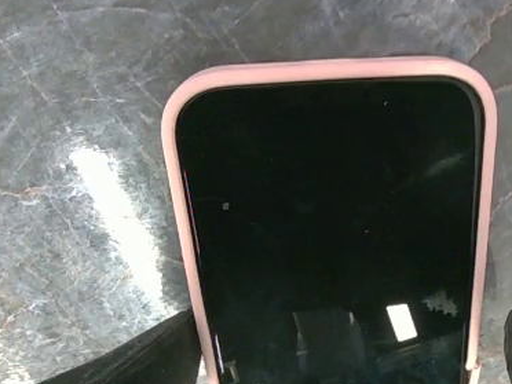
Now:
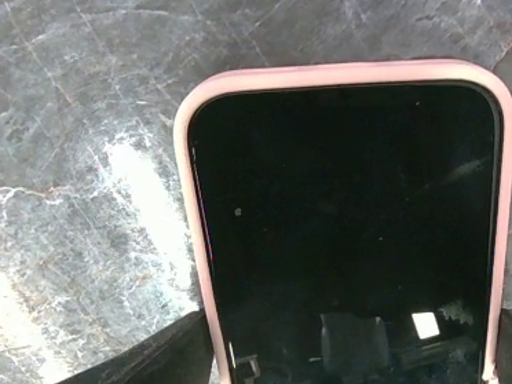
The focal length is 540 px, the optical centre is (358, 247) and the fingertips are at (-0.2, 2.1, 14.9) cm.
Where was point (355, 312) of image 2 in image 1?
[341, 306]
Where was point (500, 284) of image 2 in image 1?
[482, 275]
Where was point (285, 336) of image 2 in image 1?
[271, 331]
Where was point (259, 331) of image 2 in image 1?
[243, 327]
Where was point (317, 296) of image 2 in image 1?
[302, 291]
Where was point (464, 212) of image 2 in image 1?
[447, 205]
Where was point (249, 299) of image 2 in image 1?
[234, 296]
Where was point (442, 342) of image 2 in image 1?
[420, 343]
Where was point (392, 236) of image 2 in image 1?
[378, 228]
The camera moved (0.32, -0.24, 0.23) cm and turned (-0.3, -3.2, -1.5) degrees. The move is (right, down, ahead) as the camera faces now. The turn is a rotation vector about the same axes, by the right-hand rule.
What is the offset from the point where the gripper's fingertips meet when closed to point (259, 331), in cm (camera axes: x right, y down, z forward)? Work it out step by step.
In image 1: (243, 327)
Lens distortion: small
Without the rotation = (243, 327) rotated by (0.3, 3.2, 1.5) degrees = (272, 321)
Shift in x = 272 − 259 = 13 px
Pixels from centre = 272 − 358 = -86 px
Depth = (focal length × move right − pixels from centre × move ahead) / shift = (540 × 0.32 − (-86) × 0.23) / 13 = (172.8 − (-19.78)) / 13 = 192.58 / 13 = 14.8 cm
Right of the camera = (x − centre x) × depth / focal length = (259 − 358) × 14.8 / 540 = -2.7 cm
Down from the camera = (y − centre y) × depth / focal length = (331 − 247) × 14.8 / 540 = 2.3 cm
Offset = (right, down, depth) − fingertips = (-2.7, 2.3, 14.8) − (-0.2, 2.1, 14.9) = (-2.5, 0.2, -0.1) cm
Would closing now pinch that exact spot? maybe
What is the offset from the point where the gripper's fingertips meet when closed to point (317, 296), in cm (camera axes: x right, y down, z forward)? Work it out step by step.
In image 1: (302, 291)
Lens distortion: small, but the parallax is too slight for a reliable depth
Depth by eye ≈ 13.8 cm
Right of the camera = (x − centre x) × depth / focal length = (317 − 358) × 13.8 / 540 = -1.0 cm
Down from the camera = (y − centre y) × depth / focal length = (296 − 247) × 13.8 / 540 = 1.3 cm
Offset = (right, down, depth) − fingertips = (-1.0, 1.3, 13.8) − (-0.2, 2.1, 14.9) = (-0.8, -0.8, -1.1) cm
Would closing now pinch that exact spot? maybe
